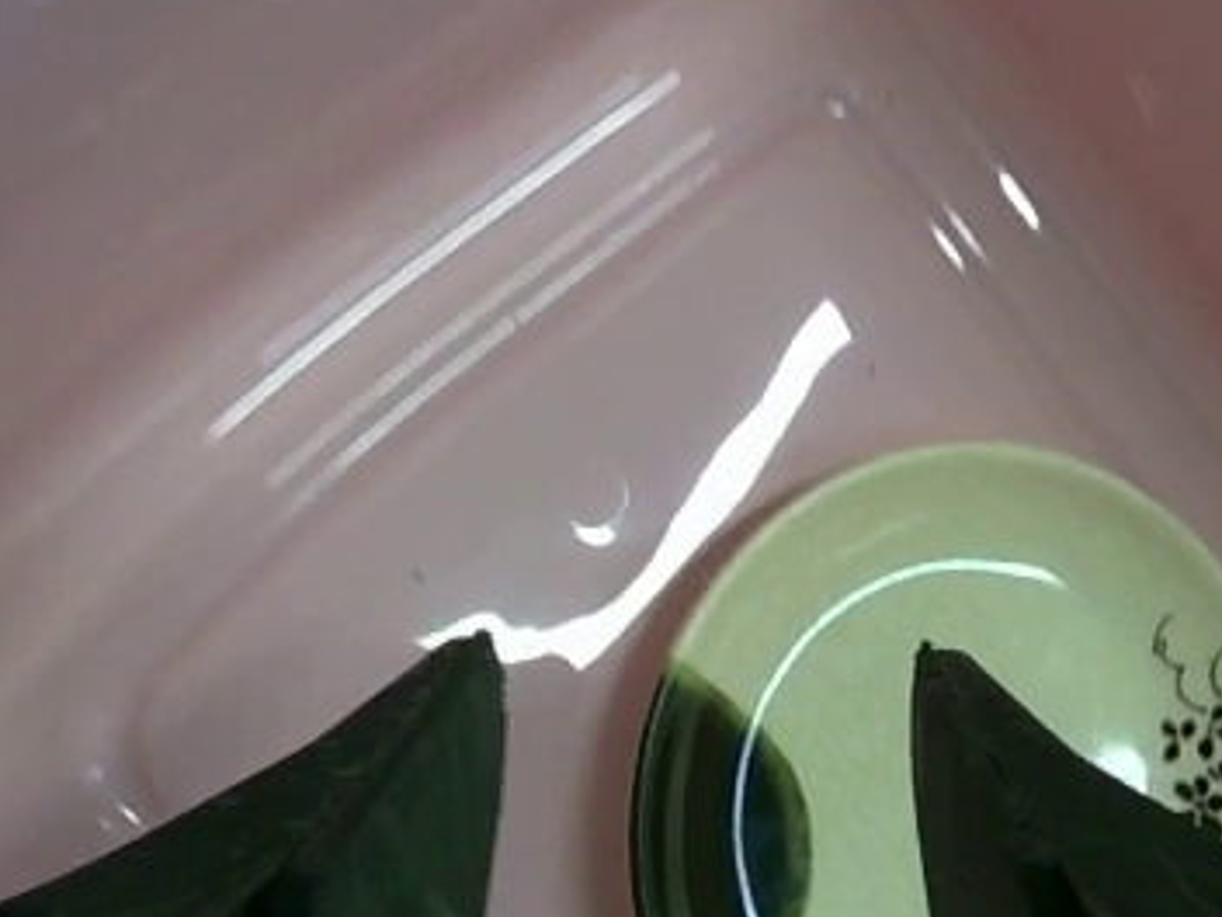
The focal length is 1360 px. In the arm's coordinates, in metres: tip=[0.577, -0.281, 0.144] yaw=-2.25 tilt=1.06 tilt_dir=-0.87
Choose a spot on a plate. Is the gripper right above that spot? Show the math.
Plate: at (1015, 557)
Spot straight below the gripper: (548, 700)
Gap right in the image: about 0.100 m
Gap up in the image: about 0.031 m
Image right, in the arm's axes = (cos(yaw), sin(yaw)) = (cos(-2.25), sin(-2.25)) = (-0.628, -0.778)
Image up, in the arm's axes = (-sin(yaw), cos(yaw)) = (0.778, -0.628)
Move = gap right * image right + gap up * image up = 0.100 * (-0.628, -0.778) + 0.031 * (0.778, -0.628) = (-0.039, -0.097) m
Goal = tip + move = (0.577, -0.281) + (-0.039, -0.097) = (0.538, -0.378) m
Distance to move = sqrt((-0.039)^2 + (-0.097)^2) = 0.105 m
Lined up (within 0.02 m)? 0.105 >= 0.02, so no
